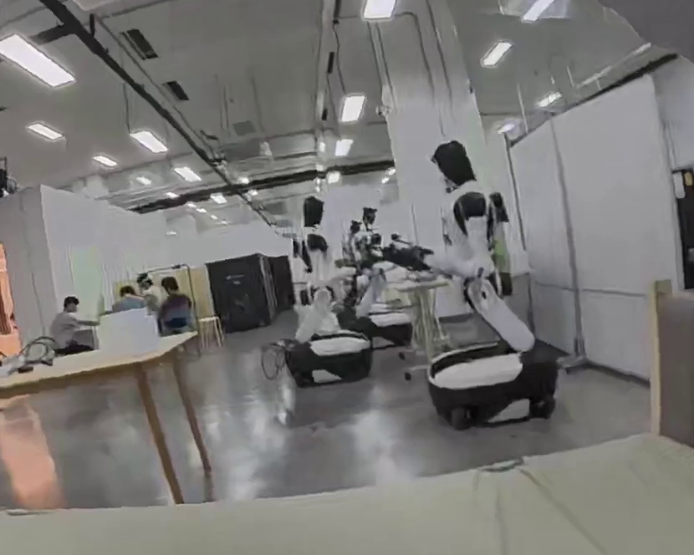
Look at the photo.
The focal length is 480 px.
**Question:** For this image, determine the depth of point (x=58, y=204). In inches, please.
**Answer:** About 252.0 inches.

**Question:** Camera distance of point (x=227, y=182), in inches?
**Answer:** Roughly 305.0 inches.

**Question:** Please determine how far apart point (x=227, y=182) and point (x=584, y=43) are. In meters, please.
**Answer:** Close to 7.104 meters.

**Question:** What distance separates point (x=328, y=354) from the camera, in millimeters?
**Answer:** Roughly 3693 millimeters.

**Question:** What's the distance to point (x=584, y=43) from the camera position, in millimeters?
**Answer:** Depth: 7760 millimeters.

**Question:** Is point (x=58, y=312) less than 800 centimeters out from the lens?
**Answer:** yes

